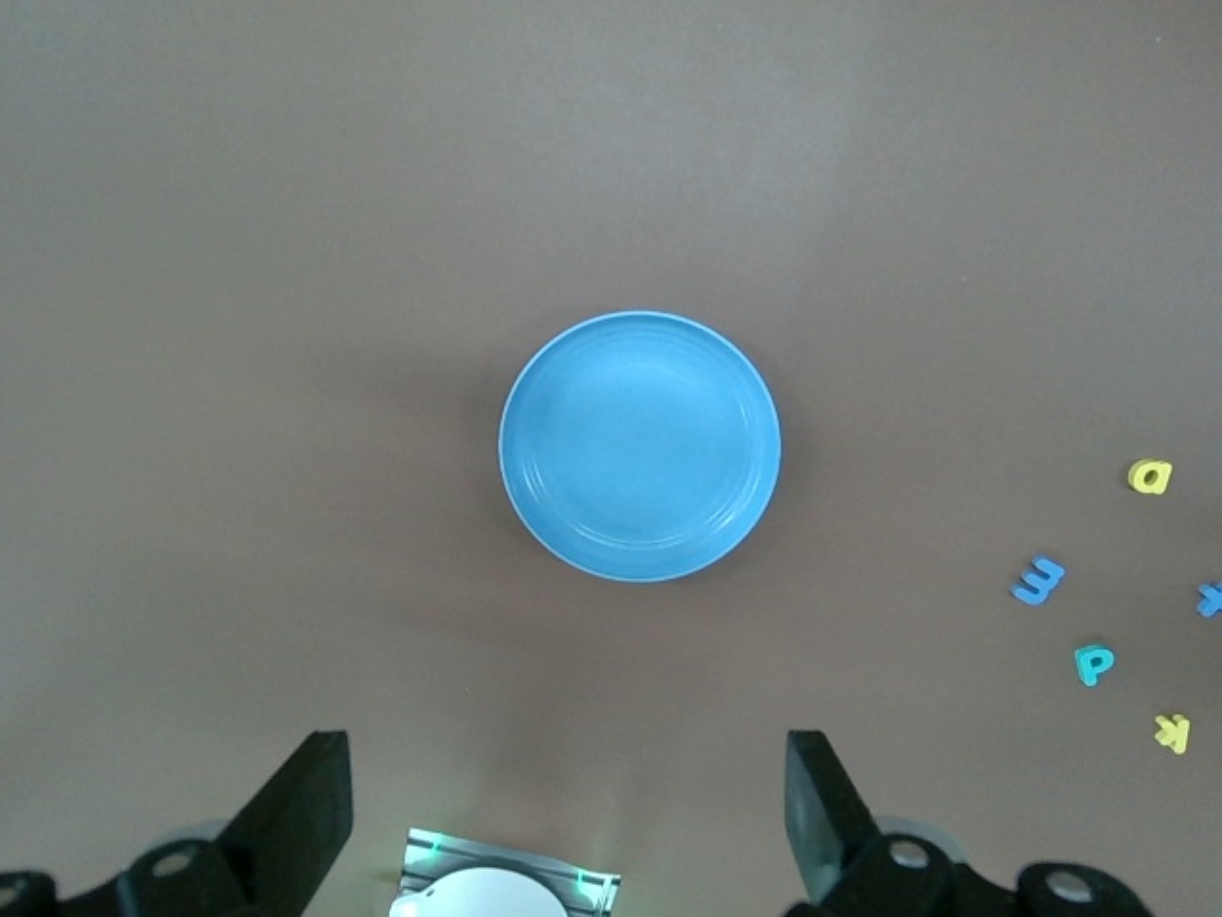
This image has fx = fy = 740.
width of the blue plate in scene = 195 millimeters.
